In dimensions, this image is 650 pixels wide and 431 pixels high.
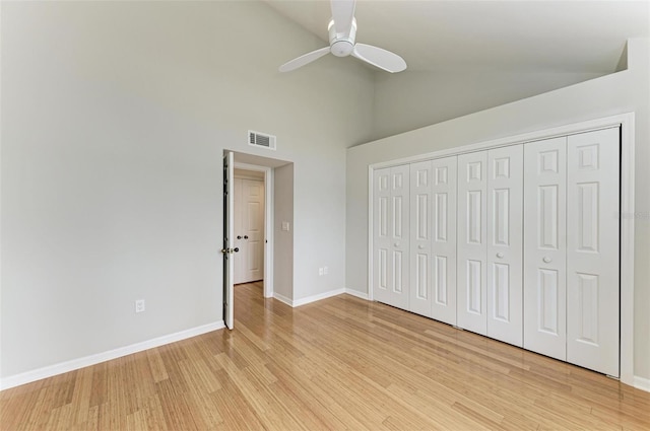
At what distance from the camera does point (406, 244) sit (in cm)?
348

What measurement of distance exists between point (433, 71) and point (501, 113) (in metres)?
1.65

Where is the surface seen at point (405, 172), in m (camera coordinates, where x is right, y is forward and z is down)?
(1.10, 3.46, -0.58)

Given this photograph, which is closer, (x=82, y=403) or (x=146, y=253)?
(x=82, y=403)

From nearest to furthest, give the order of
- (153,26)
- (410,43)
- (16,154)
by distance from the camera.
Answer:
(16,154) < (153,26) < (410,43)

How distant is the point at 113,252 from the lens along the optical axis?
2.35 m

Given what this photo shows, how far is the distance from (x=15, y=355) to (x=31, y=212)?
111 cm

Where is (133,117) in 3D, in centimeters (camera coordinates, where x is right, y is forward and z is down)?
(-184, 245, -95)

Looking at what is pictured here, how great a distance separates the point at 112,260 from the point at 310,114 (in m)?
3.00

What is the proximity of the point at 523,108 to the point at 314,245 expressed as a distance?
297 cm

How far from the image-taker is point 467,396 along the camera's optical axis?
6.10 ft

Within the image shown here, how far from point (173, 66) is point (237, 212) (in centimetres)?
264

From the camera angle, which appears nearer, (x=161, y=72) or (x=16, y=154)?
(x=16, y=154)

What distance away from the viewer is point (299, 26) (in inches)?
145

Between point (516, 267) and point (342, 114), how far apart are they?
10.6ft

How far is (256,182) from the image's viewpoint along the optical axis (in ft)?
16.7

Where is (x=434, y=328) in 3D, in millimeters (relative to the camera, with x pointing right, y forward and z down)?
(1277, 2986, 1319)

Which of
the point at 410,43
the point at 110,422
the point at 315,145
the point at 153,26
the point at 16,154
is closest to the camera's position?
the point at 110,422

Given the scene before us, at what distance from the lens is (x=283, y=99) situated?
355 cm

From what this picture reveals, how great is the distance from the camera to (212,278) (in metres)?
2.97

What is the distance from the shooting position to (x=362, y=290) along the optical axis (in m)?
4.08

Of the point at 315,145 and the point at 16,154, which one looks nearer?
the point at 16,154

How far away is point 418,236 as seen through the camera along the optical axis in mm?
3342
